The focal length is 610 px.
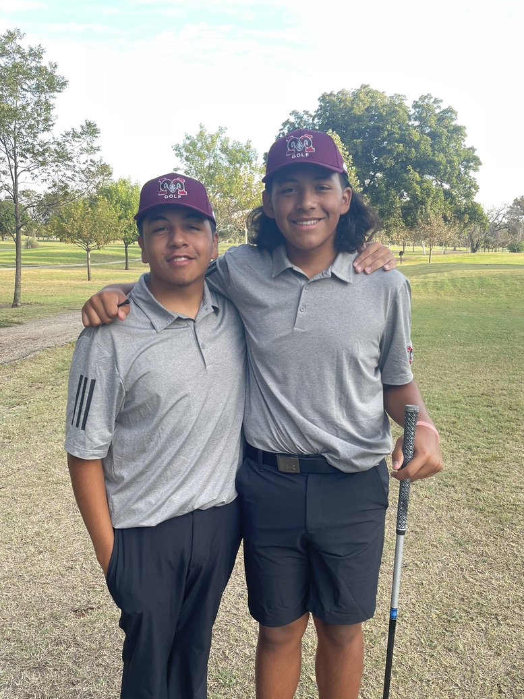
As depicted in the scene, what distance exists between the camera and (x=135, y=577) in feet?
7.07

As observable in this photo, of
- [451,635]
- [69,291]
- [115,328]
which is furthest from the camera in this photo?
[69,291]

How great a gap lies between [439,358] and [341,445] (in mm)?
9989

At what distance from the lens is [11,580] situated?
12.9 ft

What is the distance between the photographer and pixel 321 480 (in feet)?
7.38

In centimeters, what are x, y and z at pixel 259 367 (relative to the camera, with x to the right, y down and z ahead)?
(-1, 7, 230)

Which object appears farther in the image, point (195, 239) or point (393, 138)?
point (393, 138)

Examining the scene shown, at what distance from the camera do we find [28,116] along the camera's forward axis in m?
18.4

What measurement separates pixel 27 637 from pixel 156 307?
231 cm

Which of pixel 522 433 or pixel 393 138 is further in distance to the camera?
pixel 393 138

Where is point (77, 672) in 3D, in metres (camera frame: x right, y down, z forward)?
(-0.94, 1.64, 3.08)

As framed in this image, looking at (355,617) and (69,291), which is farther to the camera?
(69,291)

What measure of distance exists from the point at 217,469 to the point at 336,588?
0.64m

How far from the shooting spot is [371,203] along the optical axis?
36638 mm

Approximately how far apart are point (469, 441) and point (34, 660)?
5.05 metres

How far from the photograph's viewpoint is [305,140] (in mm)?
2249

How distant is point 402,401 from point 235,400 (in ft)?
2.17

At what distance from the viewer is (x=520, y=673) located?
303 centimetres

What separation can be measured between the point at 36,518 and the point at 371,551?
3.38 m

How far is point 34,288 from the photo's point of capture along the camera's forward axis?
27.5m

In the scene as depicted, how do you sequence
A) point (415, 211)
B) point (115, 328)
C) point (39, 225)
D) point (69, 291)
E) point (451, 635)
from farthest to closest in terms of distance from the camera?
point (415, 211) → point (69, 291) → point (39, 225) → point (451, 635) → point (115, 328)

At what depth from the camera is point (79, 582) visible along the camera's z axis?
12.9 ft

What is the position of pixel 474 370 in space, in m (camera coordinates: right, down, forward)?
(3.71, 0.36, 10.61)
